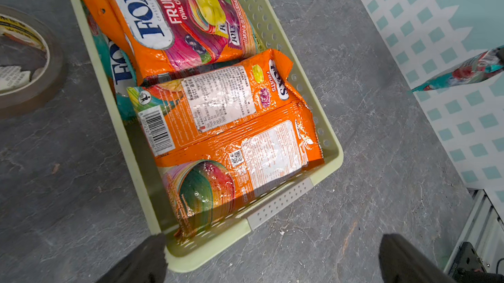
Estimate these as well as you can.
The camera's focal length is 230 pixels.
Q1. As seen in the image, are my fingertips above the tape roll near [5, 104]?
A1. No.

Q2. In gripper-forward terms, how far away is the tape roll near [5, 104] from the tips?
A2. About 0.114 meters.

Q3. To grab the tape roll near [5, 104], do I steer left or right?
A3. For the tape roll near [5, 104], it's left.

